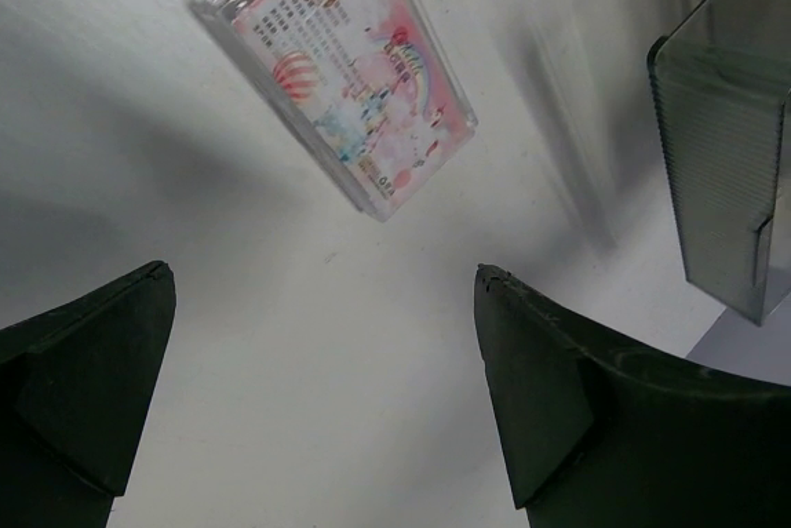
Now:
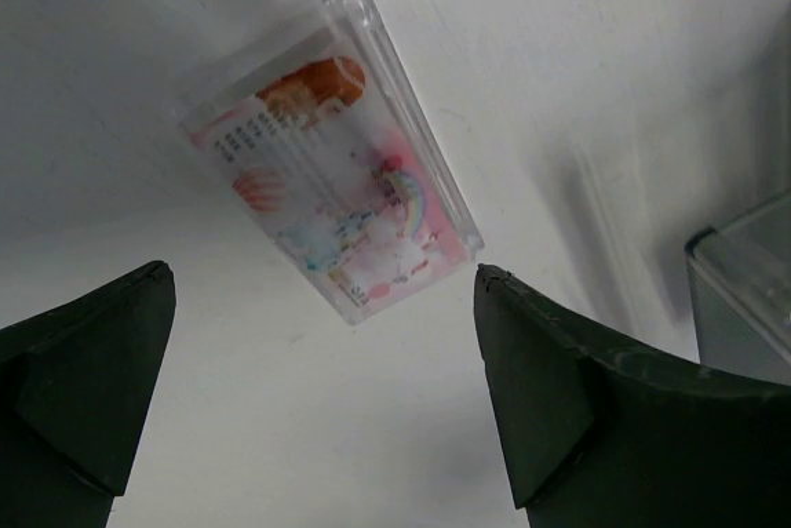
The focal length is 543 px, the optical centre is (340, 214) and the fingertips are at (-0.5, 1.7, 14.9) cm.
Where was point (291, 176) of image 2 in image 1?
[320, 58]
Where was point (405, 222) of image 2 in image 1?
[416, 99]
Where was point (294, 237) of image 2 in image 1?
[327, 126]
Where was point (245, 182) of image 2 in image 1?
[283, 68]
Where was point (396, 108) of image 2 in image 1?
out of view
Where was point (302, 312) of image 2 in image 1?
[333, 223]
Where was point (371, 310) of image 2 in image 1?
[398, 202]
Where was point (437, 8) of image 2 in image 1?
out of view
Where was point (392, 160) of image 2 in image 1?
[399, 32]
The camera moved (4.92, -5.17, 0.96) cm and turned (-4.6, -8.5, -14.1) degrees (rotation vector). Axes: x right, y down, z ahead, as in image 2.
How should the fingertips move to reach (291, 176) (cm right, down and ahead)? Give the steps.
Match in image 1: (320, 58)
Lens distortion: small
With the camera's turn undone = (320, 58) rotated by (4.6, 8.5, 14.1) degrees = (446, 18)
Shift in y = 18 - 176 = -158 px
Pixels from centre = 18 - 214 = -196 px
Depth = (focal length * move down - pixels from centre * move ahead) / shift = (543 * (-5.17) - (-196) * 0.96) / (-158) = (-2807.31 - (-188.16)) / (-158) = -2619.15 / (-158) = 16.6 cm
Right of the camera = (x - centre x) * depth / focal length = (291 - 340) * 16.6 / 543 = -1.5 cm
Down from the camera = (y - centre y) * depth / focal length = (176 - 214) * 16.6 / 543 = -1.2 cm
Offset = (right, down, depth) - fingertips = (-1.5, -1.2, 16.6) - (-0.5, 1.7, 14.9) = (-1.0, -2.9, 1.7) cm
Between the fingers? no
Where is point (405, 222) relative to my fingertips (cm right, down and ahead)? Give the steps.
Match in image 1: (416, 99)
Lens distortion: small
With the camera's turn undone = (416, 99) rotated by (4.6, 8.5, 14.1) degrees = (535, 81)
Shift in y = 81 - 222 = -141 px
Pixels from centre = 81 - 214 = -133 px
Depth = (focal length * move down - pixels from centre * move ahead) / shift = (543 * (-5.17) - (-133) * 0.96) / (-141) = (-2807.31 - (-127.68)) / (-141) = -2679.63 / (-141) = 19.0 cm
Right of the camera = (x - centre x) * depth / focal length = (405 - 340) * 19.0 / 543 = 2.3 cm
Down from the camera = (y - centre y) * depth / focal length = (222 - 214) * 19.0 / 543 = 0.3 cm
Offset = (right, down, depth) - fingertips = (2.3, 0.3, 19.0) - (-0.5, 1.7, 14.9) = (2.8, -1.4, 4.1) cm
Between the fingers? no
